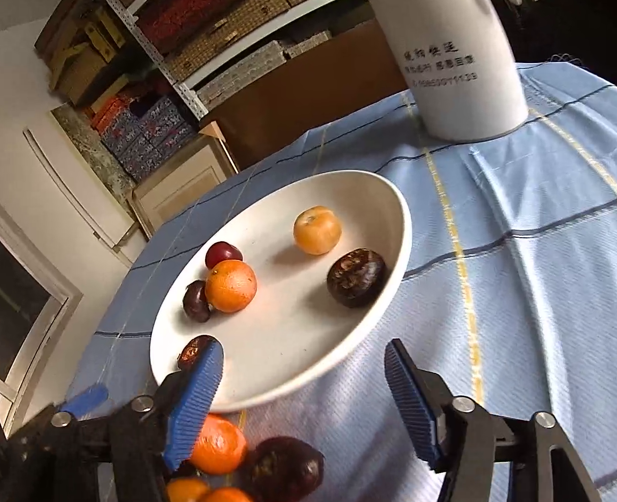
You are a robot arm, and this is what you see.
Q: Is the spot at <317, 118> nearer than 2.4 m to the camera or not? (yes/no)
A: yes
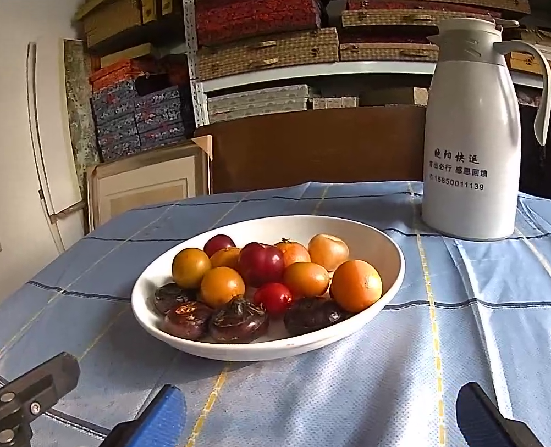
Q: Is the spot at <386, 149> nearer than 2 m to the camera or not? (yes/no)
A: yes
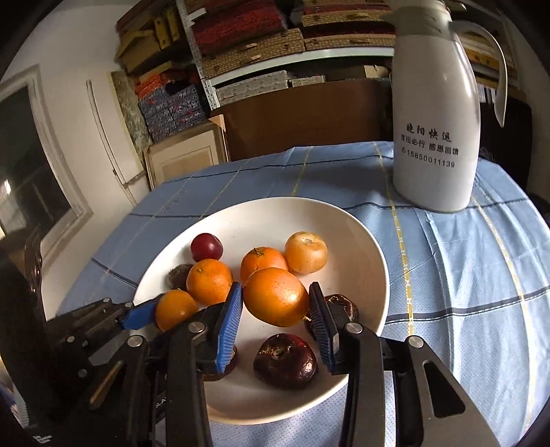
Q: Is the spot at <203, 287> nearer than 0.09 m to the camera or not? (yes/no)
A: no
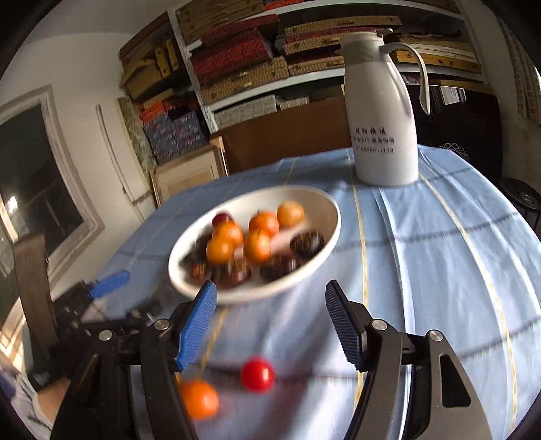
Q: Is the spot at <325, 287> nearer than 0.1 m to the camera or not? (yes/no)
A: no
